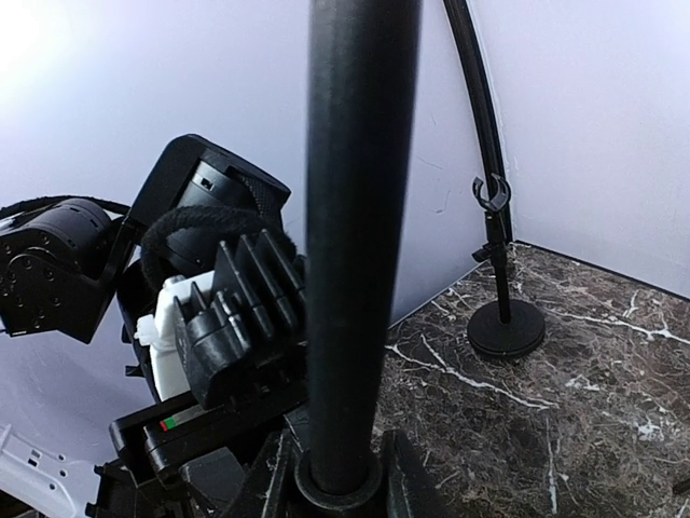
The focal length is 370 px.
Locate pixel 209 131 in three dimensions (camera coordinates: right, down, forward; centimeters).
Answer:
(-15.6, -16.0, 42.4)

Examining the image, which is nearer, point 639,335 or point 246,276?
point 246,276

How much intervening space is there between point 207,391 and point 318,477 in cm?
3.1

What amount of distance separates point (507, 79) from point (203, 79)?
19.30 inches

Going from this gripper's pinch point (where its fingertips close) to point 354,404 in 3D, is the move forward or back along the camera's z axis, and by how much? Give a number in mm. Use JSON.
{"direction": "back", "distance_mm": 40}

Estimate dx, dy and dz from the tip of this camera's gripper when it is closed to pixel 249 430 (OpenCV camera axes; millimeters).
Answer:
(-31, 9, 28)

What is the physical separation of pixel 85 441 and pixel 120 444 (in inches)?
19.86

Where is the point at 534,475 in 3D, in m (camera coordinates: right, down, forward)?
(0.202, 0.218, 0.294)

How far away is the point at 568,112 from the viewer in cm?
47.0

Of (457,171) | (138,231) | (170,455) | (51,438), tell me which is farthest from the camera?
(457,171)

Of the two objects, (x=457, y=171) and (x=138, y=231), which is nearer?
(x=138, y=231)

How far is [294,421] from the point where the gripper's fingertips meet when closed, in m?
0.041

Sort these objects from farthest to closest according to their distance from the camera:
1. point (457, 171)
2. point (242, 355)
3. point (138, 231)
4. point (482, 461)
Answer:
point (457, 171) → point (482, 461) → point (138, 231) → point (242, 355)

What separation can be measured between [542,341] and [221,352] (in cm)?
49.2

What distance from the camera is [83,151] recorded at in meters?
0.359

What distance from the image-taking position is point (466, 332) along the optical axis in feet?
1.683

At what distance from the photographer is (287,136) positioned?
1.550 ft

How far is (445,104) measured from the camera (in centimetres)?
58.7

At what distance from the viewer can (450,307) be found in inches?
22.68

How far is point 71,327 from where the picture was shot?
0.151 m

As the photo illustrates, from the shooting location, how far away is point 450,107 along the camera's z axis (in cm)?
59.3

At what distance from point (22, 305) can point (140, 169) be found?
0.299 metres

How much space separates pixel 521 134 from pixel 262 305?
652 millimetres

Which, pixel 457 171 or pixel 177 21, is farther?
pixel 457 171

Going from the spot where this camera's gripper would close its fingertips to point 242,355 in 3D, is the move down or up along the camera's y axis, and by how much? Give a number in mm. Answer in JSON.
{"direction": "up", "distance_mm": 34}

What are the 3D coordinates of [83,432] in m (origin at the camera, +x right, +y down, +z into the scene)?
(-0.385, 0.263, 0.433)

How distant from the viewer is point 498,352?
441mm
